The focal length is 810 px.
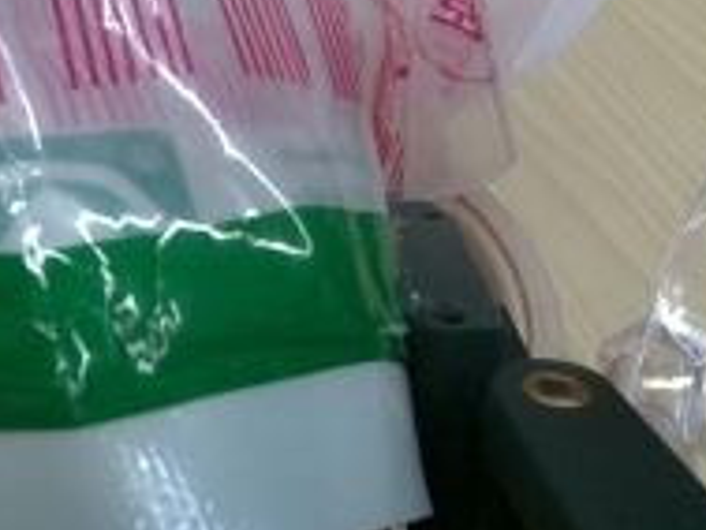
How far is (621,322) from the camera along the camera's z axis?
0.256 m

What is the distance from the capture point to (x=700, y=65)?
1.073 feet

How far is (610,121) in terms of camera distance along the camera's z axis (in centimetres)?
30.2

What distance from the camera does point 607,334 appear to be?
0.828 feet

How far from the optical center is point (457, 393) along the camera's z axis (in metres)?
0.083

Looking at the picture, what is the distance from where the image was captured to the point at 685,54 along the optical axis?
329 mm

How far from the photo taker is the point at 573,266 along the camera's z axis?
0.866 feet

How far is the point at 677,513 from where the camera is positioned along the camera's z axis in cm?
6.2
